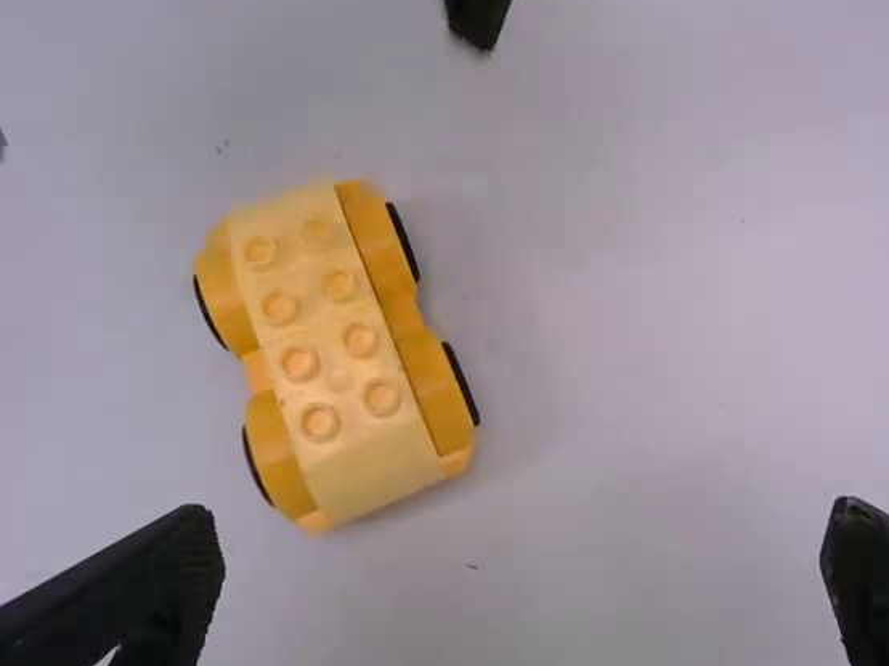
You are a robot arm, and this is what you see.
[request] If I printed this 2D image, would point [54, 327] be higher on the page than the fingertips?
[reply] yes
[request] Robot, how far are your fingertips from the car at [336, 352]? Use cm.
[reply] approx 8.2 cm
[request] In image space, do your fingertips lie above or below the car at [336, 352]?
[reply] below
